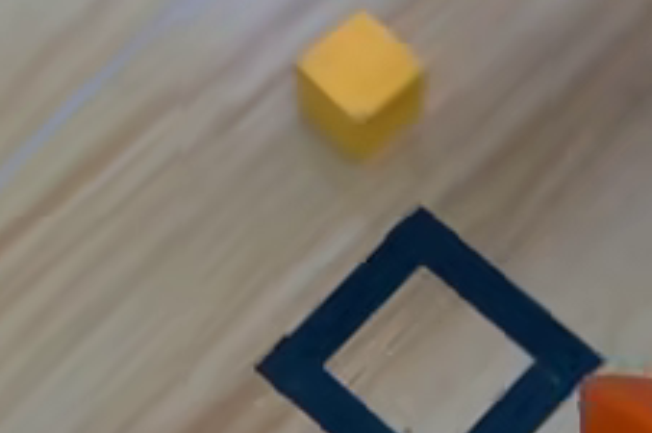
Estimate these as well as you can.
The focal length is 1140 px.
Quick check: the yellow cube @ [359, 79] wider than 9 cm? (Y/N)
N
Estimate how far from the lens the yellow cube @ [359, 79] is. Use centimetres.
It's roughly 47.4 cm from the lens.
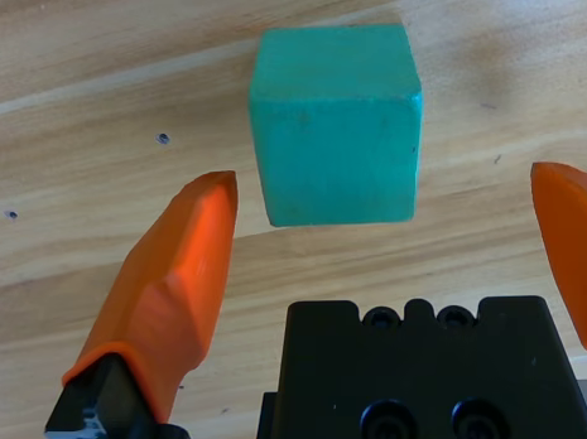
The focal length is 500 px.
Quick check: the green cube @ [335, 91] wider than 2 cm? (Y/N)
Y
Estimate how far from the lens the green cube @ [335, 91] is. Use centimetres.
It's roughly 11.4 cm from the lens.
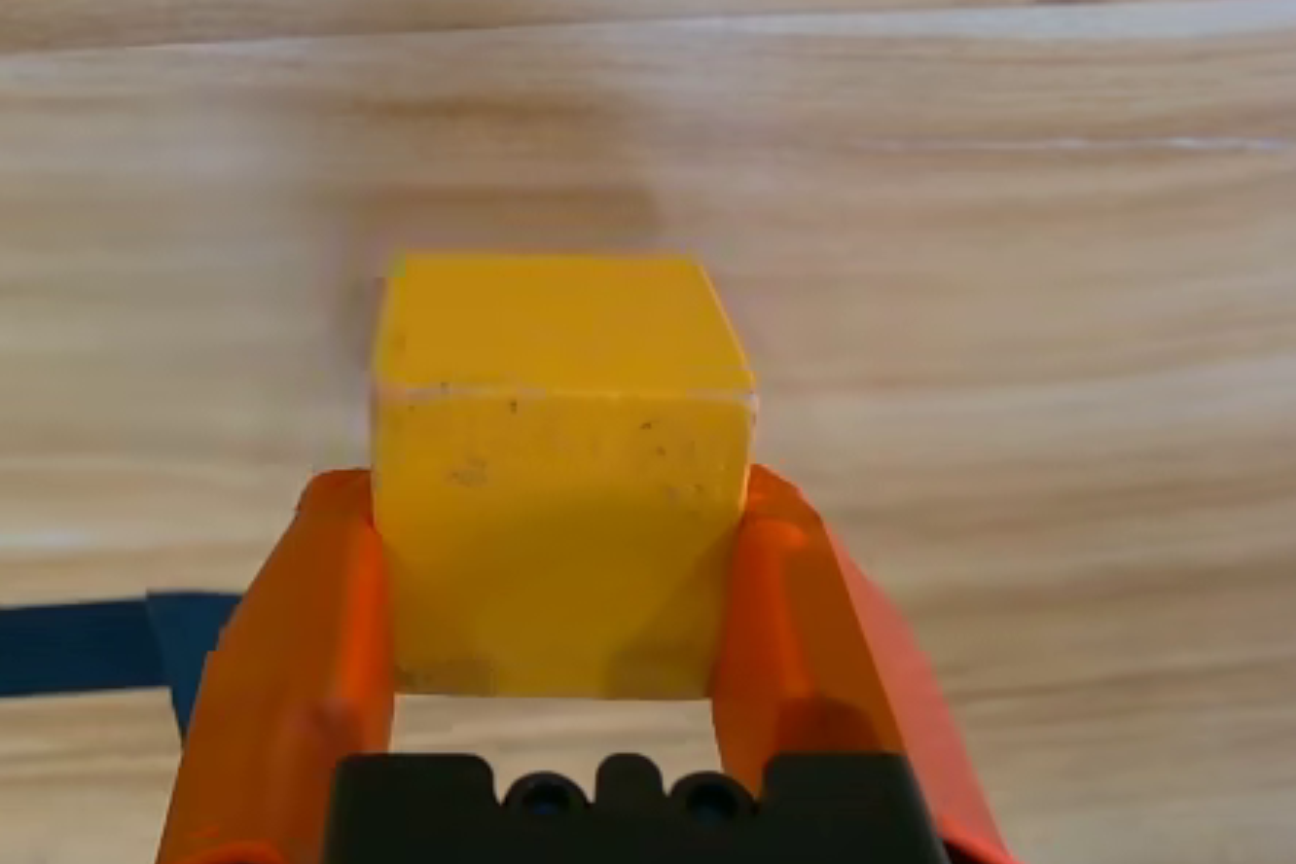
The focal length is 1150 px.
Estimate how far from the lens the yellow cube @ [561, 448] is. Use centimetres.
It's roughly 12.3 cm from the lens.
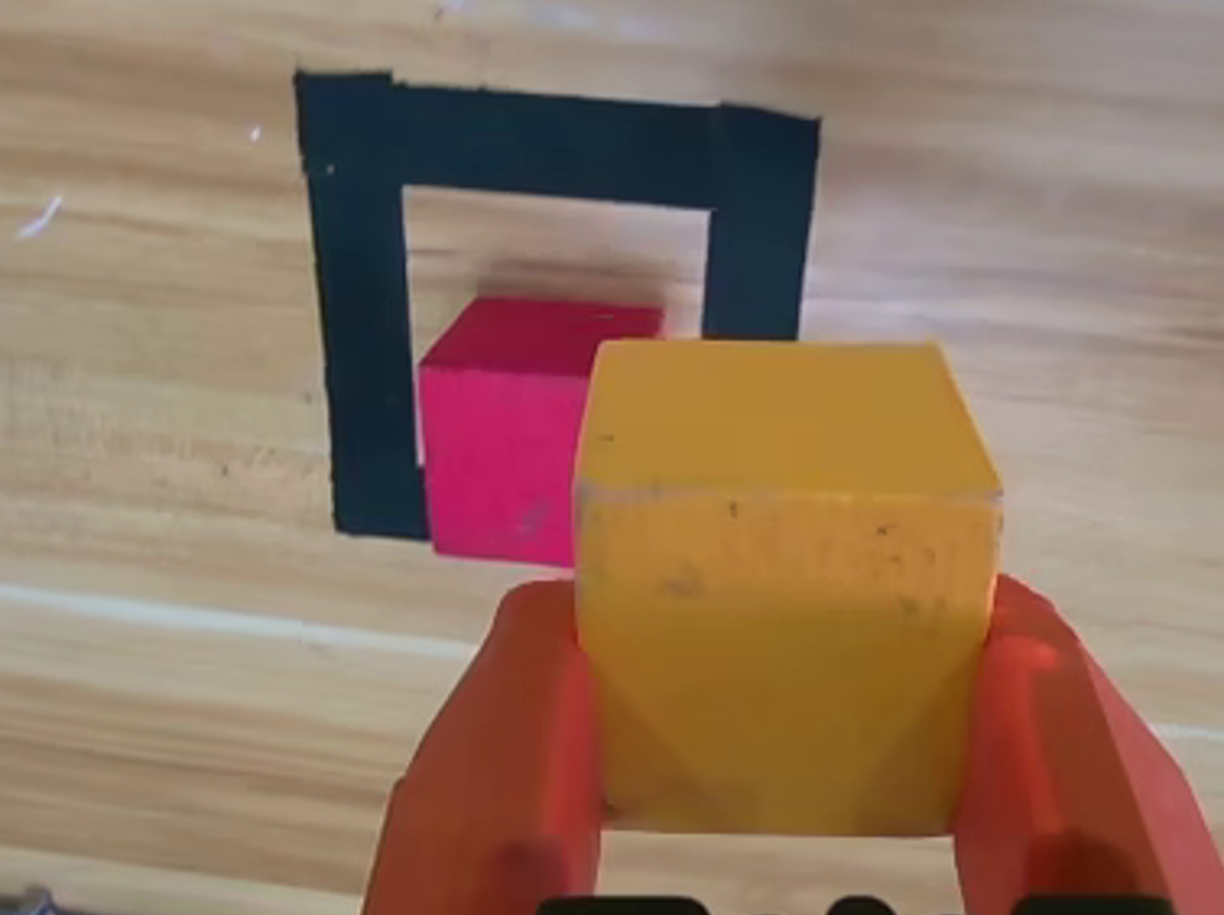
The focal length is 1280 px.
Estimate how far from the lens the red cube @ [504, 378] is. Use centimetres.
It's roughly 22.6 cm from the lens.
